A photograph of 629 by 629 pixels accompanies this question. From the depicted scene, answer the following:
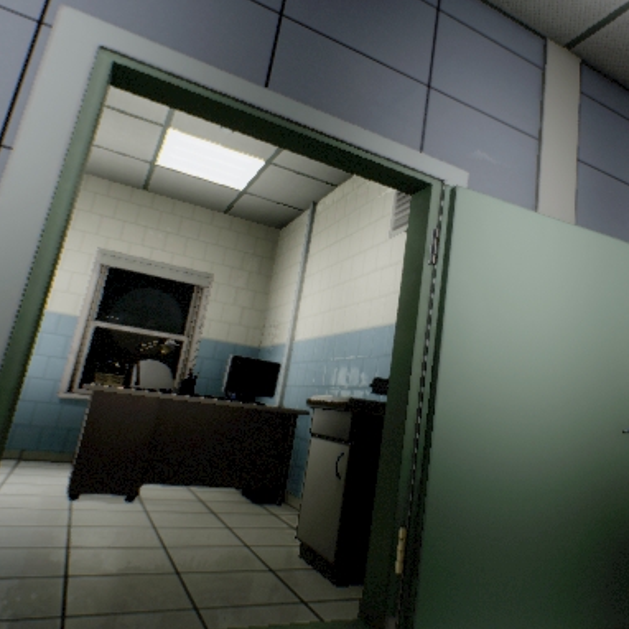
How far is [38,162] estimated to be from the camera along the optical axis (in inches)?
76.3

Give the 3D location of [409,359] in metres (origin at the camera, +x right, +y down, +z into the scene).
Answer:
(0.46, 0.21, 2.45)

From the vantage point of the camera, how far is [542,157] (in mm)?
2863

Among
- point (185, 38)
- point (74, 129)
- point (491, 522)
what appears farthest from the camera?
point (491, 522)

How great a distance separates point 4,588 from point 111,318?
183 inches

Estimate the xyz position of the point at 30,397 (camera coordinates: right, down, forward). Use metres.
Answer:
(-3.01, 0.87, 6.39)

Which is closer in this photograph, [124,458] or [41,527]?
[41,527]

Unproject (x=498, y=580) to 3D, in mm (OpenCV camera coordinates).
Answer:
(830, 1177, 2317)

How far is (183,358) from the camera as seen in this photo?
23.3 ft

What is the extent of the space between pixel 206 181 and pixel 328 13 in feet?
13.4

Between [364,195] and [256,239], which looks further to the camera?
[256,239]

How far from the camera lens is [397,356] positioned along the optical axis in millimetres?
2561

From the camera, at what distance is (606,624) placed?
2.46 meters

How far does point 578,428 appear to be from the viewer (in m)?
2.55

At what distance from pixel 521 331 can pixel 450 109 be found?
4.06 ft

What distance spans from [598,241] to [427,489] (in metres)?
1.68

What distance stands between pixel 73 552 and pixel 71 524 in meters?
0.65

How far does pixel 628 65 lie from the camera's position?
3.05 m

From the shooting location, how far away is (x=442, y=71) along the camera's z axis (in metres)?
2.69

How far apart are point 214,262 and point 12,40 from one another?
17.4ft

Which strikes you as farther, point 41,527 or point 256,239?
point 256,239

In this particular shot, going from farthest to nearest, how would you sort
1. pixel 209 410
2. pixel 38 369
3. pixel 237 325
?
pixel 237 325 > pixel 38 369 > pixel 209 410

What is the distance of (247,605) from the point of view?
2562 millimetres
